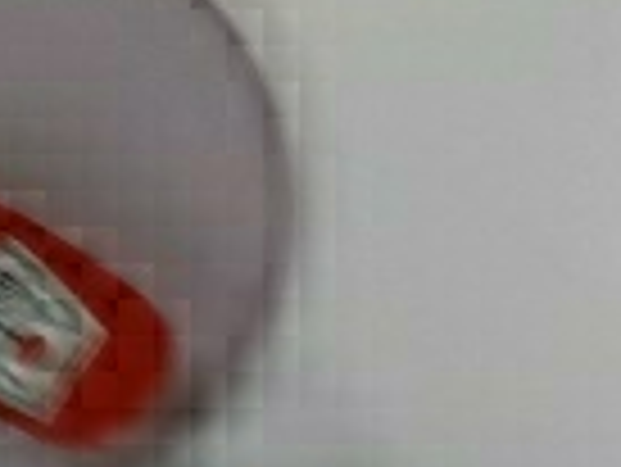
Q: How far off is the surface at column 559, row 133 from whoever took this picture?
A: It's about 58.3 cm away.
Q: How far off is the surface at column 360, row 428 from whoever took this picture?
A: It's about 57.7 cm away.
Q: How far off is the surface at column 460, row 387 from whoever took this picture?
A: It's about 57.8 cm away.
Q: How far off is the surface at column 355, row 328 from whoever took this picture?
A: It's about 58.0 cm away.
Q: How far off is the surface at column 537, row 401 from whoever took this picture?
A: It's about 57.7 cm away.
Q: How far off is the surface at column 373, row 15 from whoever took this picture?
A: It's about 59.1 cm away.
